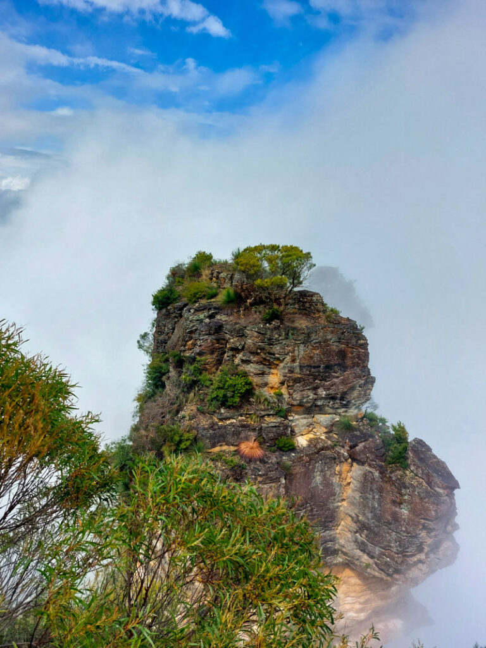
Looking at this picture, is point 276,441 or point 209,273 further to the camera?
point 209,273

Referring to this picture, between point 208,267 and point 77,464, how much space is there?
684 inches

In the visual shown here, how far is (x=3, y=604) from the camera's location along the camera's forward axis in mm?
5492

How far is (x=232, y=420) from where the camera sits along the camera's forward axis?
673 inches

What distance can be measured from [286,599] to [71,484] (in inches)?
141

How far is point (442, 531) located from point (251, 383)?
10246 millimetres

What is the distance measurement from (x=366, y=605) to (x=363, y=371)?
10.8m

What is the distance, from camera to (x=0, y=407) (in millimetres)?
5727

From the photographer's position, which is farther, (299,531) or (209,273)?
(209,273)

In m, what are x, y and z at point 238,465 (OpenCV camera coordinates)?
(-0.16, 5.50, 15.70)

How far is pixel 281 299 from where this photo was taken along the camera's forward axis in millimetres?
19500

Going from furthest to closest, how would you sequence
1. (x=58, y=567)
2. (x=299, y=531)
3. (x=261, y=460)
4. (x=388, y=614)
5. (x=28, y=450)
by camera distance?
(x=388, y=614), (x=261, y=460), (x=299, y=531), (x=28, y=450), (x=58, y=567)

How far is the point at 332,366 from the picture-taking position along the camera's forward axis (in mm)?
18031

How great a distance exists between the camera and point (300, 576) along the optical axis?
5.67 metres

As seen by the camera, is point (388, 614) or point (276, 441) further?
point (388, 614)

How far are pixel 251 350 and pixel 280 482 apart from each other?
18.5 feet

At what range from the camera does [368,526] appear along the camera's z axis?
1627 cm

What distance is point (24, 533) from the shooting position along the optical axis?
19.5 ft

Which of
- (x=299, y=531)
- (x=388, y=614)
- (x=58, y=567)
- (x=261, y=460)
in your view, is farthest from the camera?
(x=388, y=614)

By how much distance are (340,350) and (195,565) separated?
13.8 meters

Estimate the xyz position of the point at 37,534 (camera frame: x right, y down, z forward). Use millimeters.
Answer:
(-3105, 3181, 6102)

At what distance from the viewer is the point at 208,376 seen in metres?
18.2

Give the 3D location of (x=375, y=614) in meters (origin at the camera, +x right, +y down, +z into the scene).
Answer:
(6.51, 14.26, 19.83)
